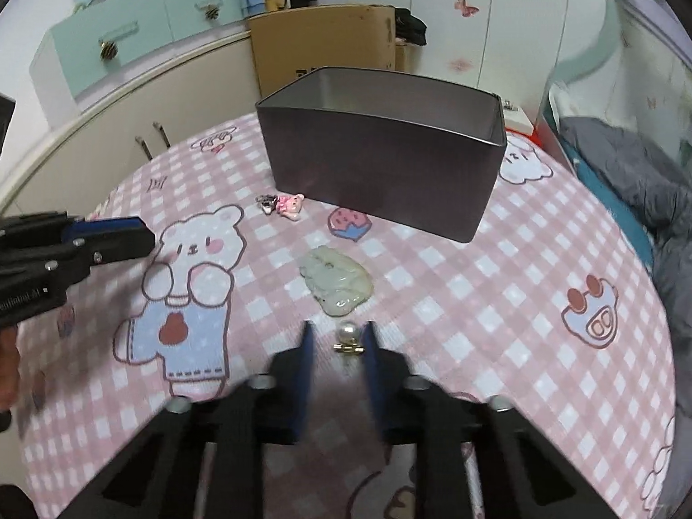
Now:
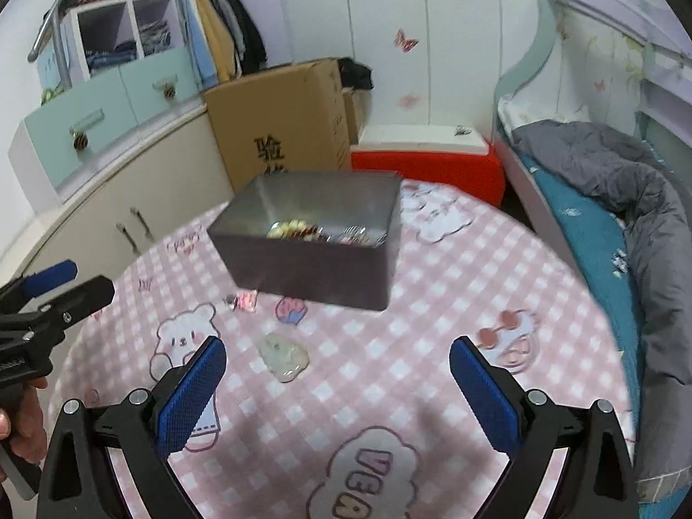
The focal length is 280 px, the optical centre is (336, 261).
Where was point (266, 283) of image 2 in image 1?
[316, 188]
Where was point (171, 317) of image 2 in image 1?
[182, 220]
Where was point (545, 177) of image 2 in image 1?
[587, 171]
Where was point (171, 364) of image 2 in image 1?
[172, 277]
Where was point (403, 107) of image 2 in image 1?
[453, 69]
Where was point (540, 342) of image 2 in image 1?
[619, 319]
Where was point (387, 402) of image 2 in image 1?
[474, 361]
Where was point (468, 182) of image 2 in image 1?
hidden
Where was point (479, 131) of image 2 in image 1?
[525, 111]
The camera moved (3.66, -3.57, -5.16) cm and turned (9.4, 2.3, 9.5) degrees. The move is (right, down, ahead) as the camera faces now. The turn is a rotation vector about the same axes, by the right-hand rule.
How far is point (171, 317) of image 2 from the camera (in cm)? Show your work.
In image 1: (182, 220)
Lens distortion: too large to triangulate
Depth by eye ~ 23.5 cm
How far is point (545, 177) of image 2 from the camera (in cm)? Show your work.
In image 1: (587, 171)
Lens distortion: too large to triangulate
Depth by eye ~ 81.2 cm
